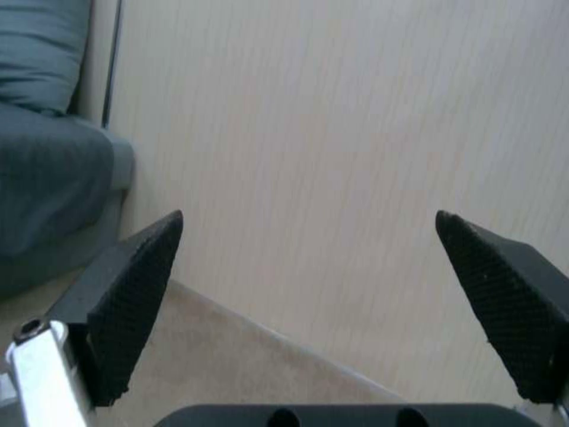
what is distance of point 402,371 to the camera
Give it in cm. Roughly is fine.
Maybe 83 centimetres.
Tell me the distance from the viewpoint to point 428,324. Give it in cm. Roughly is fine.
Point 428,324 sits about 80 centimetres away.
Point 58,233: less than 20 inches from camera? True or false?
False.
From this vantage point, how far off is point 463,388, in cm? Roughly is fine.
Its depth is about 80 centimetres.
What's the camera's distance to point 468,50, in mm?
The camera is 685 millimetres from point 468,50.
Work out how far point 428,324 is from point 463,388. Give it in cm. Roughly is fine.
Just about 17 centimetres.
